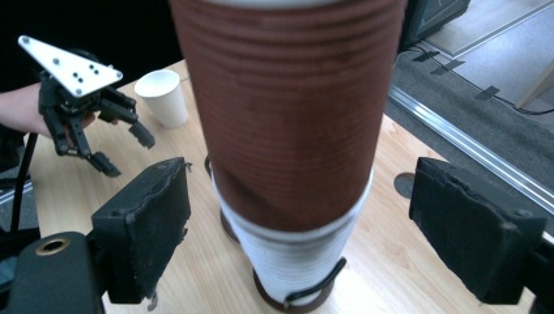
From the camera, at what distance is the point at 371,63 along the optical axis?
0.082m

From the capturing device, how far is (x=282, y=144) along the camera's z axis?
0.094 meters

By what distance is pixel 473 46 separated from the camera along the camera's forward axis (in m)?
1.714

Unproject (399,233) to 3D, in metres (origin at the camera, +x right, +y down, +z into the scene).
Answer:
(0.175, 0.109, 0.402)

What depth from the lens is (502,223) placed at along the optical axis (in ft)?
0.209

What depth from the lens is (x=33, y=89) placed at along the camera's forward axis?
36.6cm

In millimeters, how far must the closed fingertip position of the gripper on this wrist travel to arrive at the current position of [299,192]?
8

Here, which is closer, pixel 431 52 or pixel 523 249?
pixel 523 249

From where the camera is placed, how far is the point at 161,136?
54.4 centimetres

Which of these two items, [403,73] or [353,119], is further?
[403,73]

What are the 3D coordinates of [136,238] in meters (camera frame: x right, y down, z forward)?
(-0.033, 0.019, 0.066)

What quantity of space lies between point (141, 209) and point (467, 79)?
1.891 m

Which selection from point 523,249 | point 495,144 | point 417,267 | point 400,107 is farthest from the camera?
point 400,107

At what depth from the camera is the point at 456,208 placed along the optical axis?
3.03 inches

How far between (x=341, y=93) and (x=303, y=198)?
0.159 ft

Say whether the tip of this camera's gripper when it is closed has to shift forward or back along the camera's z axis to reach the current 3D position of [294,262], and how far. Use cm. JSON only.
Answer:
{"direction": "forward", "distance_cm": 5.8}

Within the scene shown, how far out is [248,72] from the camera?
7.8cm

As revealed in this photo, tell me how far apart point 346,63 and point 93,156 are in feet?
1.218

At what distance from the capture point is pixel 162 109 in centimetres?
50.3

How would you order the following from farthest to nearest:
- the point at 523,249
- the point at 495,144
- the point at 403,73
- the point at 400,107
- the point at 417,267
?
the point at 403,73 > the point at 400,107 > the point at 495,144 > the point at 417,267 > the point at 523,249

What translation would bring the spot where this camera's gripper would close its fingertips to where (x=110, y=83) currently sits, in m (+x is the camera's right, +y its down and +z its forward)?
(-0.206, -0.094, 0.223)

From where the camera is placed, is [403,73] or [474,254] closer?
[474,254]

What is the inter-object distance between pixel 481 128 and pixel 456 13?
95.7 centimetres

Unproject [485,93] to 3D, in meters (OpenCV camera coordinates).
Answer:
(1.099, -0.332, 1.480)

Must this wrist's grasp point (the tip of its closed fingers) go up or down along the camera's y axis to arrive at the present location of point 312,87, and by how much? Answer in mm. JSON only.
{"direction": "up", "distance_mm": 26}

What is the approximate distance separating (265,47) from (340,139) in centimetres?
4.1

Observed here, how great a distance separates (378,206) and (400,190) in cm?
4.7
